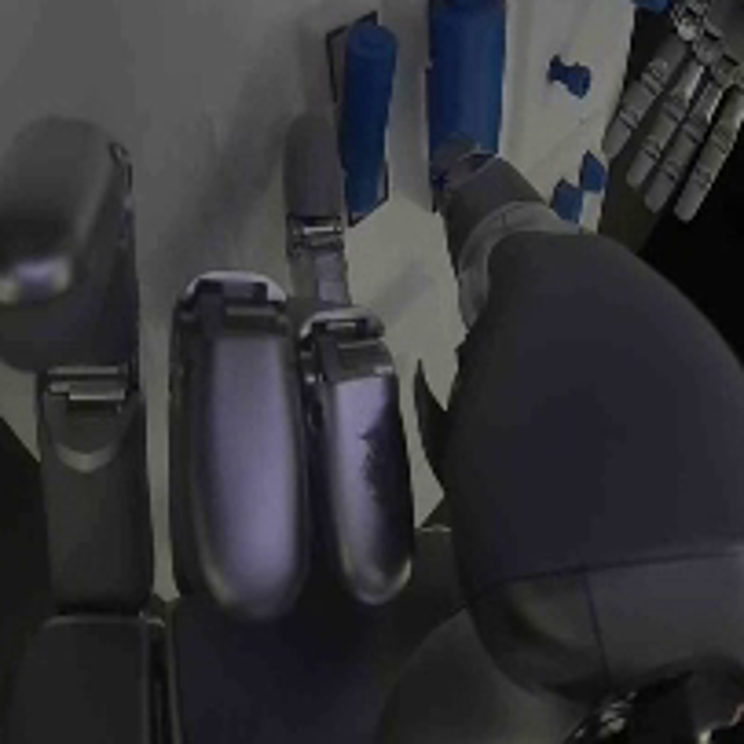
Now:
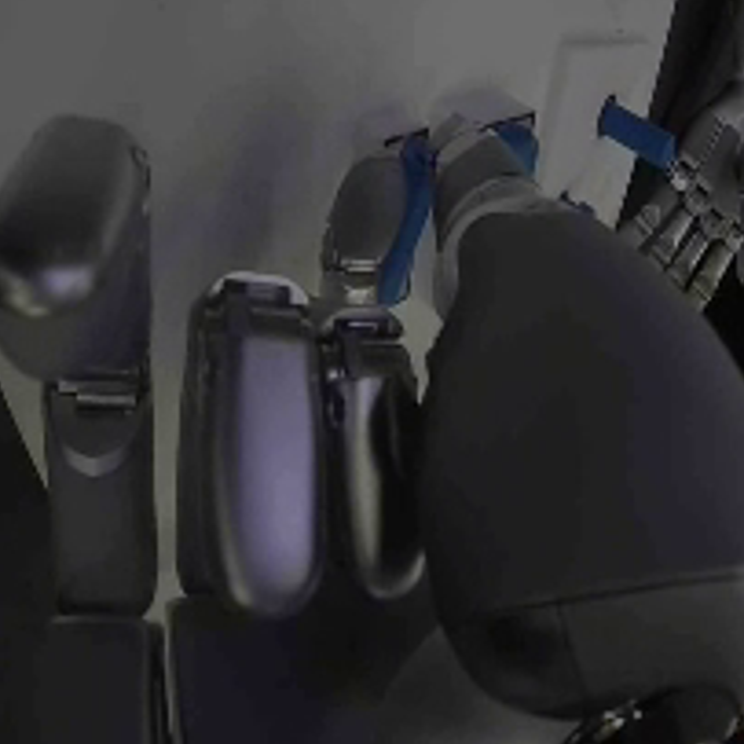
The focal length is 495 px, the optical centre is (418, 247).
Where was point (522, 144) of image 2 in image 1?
[489, 9]
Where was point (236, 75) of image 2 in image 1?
[156, 10]
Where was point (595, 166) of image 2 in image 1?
[587, 23]
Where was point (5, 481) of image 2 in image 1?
[11, 479]
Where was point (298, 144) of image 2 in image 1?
[240, 64]
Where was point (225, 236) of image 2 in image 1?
[170, 180]
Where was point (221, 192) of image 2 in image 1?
[164, 136]
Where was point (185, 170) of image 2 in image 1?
[120, 124]
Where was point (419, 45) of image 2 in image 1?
out of view
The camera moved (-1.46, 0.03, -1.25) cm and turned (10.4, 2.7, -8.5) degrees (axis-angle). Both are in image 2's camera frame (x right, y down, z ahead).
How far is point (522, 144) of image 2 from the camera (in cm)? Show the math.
In image 1: (489, 9)
Lens distortion: too large to triangulate
Estimated depth: about 17.8 cm
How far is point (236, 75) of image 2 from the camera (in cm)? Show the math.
In image 1: (156, 10)
Lens distortion: too large to triangulate
Estimated depth: about 12.1 cm
